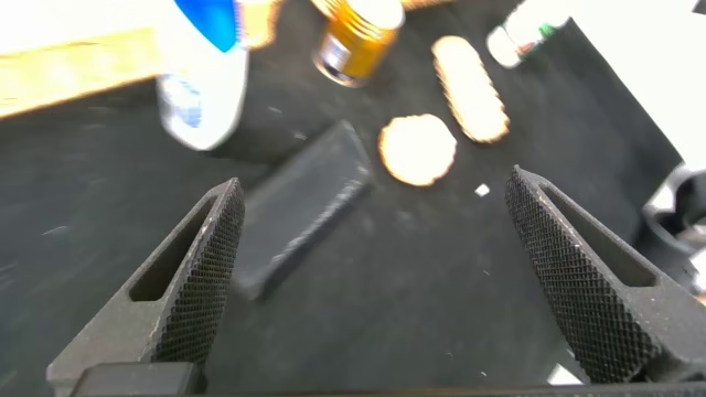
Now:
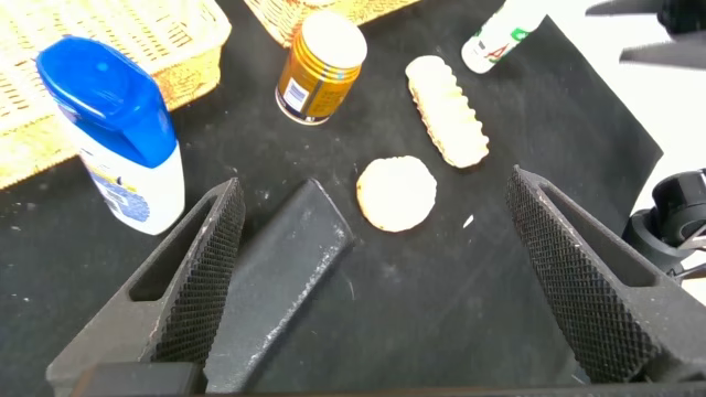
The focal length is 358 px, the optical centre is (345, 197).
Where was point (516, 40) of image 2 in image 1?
[544, 36]
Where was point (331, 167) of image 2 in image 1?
[359, 122]
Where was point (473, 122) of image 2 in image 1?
[494, 100]
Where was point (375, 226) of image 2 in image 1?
[394, 175]
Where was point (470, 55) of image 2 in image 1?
[497, 47]
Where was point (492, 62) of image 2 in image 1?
[520, 57]
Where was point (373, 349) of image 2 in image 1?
[383, 281]
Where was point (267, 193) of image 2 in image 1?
[300, 134]
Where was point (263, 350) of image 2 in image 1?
[286, 253]
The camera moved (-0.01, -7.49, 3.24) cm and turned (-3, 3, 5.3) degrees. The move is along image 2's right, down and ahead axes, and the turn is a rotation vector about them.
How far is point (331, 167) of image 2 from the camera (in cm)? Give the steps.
Match in image 1: (359, 122)
Lens distortion: small
Corrected for the turn = (359, 122) rotated by (3, -3, -5.3) degrees = (332, 102)
Shift in y = 102 - 167 = -65 px
Pixels from centre = 102 - 197 = -95 px
Depth = (focal length * move down - pixels from centre * move ahead) / shift = (358 * (-7.49) - (-95) * 3.24) / (-65) = (-2681.42 - (-307.8)) / (-65) = -2373.62 / (-65) = 36.5 cm
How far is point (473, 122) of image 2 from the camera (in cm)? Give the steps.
Match in image 1: (494, 100)
Lens distortion: small
Corrected for the turn = (494, 100) rotated by (3, -3, -5.3) degrees = (464, 69)
Shift in y = 69 - 122 = -53 px
Pixels from centre = 69 - 197 = -128 px
Depth = (focal length * move down - pixels from centre * move ahead) / shift = (358 * (-7.49) - (-128) * 3.24) / (-53) = (-2681.42 - (-414.72)) / (-53) = -2266.7 / (-53) = 42.8 cm
